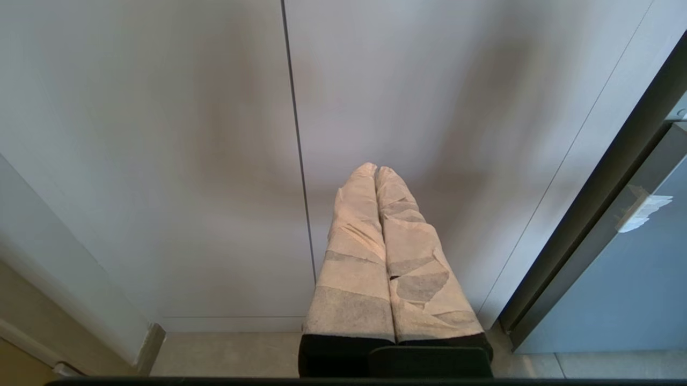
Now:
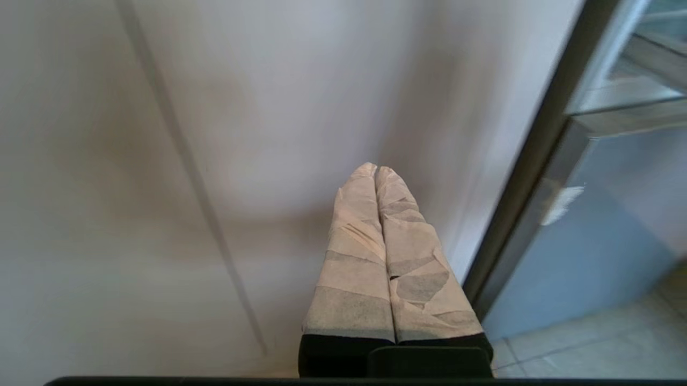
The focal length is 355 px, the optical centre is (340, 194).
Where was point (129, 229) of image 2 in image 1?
[237, 171]
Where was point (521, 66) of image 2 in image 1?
[626, 63]
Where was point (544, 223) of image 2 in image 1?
[622, 230]
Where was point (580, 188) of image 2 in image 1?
[670, 199]
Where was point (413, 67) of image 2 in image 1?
[514, 53]
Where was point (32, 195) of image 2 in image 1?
[175, 128]
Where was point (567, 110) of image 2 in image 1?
[670, 115]
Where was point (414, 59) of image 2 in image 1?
[516, 46]
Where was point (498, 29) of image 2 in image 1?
[607, 23]
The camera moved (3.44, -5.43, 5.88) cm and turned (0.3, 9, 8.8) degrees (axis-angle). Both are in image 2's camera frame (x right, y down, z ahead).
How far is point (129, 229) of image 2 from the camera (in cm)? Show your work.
Same point in image 1: (237, 171)
Lens distortion: small
With the camera's turn undone = (237, 171) rotated by (-0.3, -9, -8.8) degrees = (171, 193)
Shift in x = 171 - 129 = 42 px
Pixels from centre = 171 - 340 = -169 px
Depth = (focal length * move right - pixels from centre * move ahead) / shift = (355 * 3.44 - (-169) * 5.88) / 42 = (1221.2 - (-993.72)) / 42 = 2214.92 / 42 = 52.7 cm
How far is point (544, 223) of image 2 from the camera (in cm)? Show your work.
Same point in image 1: (622, 230)
Lens distortion: small
With the camera's turn undone = (622, 230) rotated by (-0.3, -9, -8.8) degrees = (543, 193)
Shift in y = 193 - 223 = -30 px
Pixels from centre = 193 - 194 = -1 px
Depth = (focal length * move down - pixels from centre * move ahead) / shift = (355 * (-5.43) - (-1) * 5.88) / (-30) = (-1927.65 - (-5.88)) / (-30) = -1921.77 / (-30) = 64.1 cm
